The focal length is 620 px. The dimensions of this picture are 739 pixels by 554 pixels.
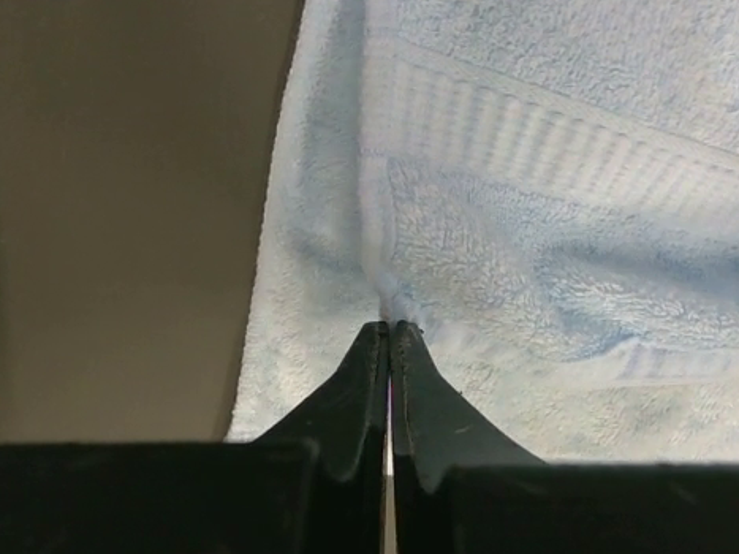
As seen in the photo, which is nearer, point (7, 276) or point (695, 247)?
point (7, 276)

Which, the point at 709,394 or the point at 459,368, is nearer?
the point at 459,368

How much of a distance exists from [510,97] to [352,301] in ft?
0.211

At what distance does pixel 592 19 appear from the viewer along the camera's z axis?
0.133 metres

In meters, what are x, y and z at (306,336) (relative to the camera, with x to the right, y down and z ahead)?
(-0.017, 0.016, 0.166)

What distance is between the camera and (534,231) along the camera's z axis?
16.2cm

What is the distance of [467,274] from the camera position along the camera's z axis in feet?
0.533

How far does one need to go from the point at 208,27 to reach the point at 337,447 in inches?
3.54

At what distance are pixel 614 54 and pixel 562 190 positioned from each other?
3.5cm

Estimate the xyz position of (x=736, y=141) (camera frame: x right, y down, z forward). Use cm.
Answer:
(9.5, -3.5, 15.6)

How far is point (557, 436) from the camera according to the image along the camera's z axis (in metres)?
0.210

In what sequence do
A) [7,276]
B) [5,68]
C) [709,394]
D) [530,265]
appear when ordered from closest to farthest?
[5,68]
[7,276]
[530,265]
[709,394]

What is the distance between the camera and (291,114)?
13.5 centimetres

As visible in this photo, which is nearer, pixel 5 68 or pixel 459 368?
pixel 5 68

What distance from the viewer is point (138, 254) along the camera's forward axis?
5.80 inches

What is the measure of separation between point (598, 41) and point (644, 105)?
21 mm

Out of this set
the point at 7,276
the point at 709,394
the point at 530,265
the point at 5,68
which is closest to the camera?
the point at 5,68

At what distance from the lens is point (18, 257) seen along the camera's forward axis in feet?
0.467

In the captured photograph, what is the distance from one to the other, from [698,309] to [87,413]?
17.7 centimetres

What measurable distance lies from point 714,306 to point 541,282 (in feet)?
0.191

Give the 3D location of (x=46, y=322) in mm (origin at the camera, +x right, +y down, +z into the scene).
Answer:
(-79, 11, 152)

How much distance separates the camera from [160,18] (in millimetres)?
121

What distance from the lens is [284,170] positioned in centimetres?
14.1
